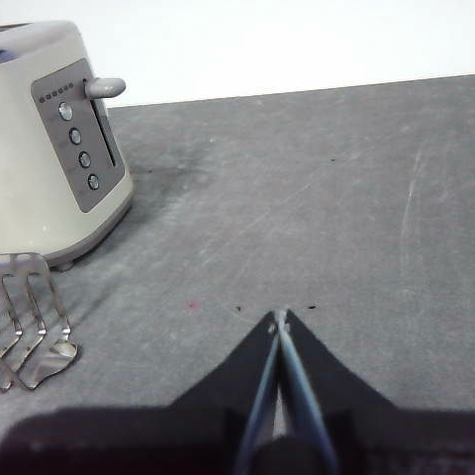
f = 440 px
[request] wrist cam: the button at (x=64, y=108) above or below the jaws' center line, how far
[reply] Looks like 1.5 in up.
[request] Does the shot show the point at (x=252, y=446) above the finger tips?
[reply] No.
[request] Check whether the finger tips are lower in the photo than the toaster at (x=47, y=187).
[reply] Yes.
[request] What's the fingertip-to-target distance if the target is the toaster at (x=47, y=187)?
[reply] 11.5 in, roughly.
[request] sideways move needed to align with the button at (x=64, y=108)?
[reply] 6.6 in to the left, approximately.
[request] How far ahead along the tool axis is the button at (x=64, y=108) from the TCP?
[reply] About 10.2 in.
